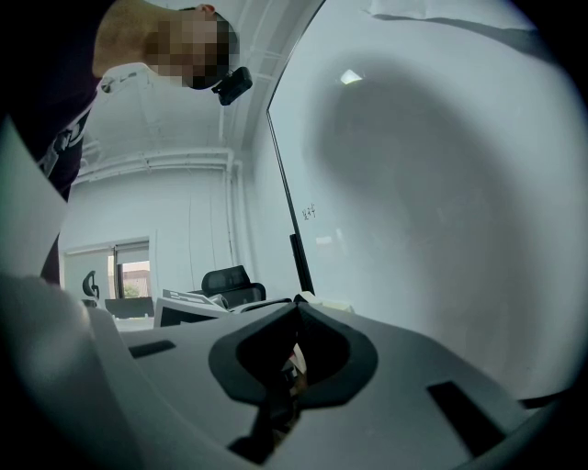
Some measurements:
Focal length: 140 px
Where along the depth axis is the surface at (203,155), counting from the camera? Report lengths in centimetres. 173.0cm
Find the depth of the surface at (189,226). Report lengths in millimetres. 1580mm
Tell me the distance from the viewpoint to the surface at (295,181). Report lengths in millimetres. 333mm
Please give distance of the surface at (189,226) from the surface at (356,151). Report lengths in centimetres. 207.0cm
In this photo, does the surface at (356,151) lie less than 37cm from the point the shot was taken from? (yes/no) yes
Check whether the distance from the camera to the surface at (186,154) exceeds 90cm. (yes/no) yes
